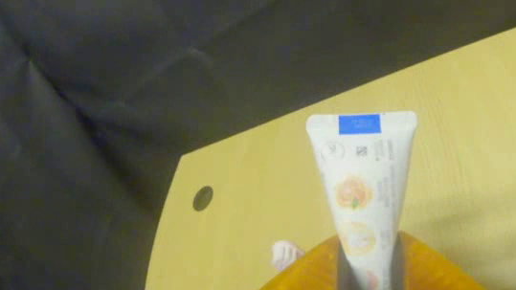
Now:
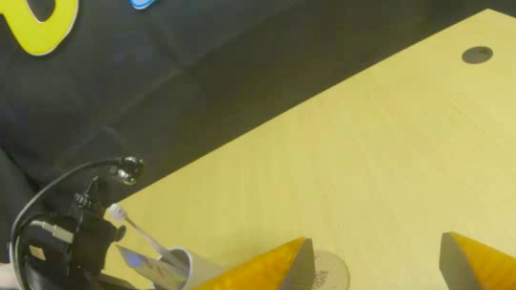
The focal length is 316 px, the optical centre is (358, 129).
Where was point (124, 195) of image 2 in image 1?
[211, 140]
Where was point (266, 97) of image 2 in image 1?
[443, 23]
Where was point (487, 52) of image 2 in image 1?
out of view
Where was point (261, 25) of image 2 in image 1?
out of view
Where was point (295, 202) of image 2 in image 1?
out of view
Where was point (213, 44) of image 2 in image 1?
out of view
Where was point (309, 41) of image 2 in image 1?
out of view
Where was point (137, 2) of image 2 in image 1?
out of view
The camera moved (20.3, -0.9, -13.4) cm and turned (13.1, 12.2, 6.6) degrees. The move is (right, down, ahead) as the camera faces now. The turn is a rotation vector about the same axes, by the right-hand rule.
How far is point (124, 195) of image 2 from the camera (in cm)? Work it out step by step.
Same point in image 1: (211, 140)
Lens distortion: too large to triangulate
Depth by eye ≈ 69.9 cm
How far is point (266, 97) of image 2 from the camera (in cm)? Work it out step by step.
Same point in image 1: (443, 23)
Lens distortion: too large to triangulate
Depth by eye ≈ 63.3 cm
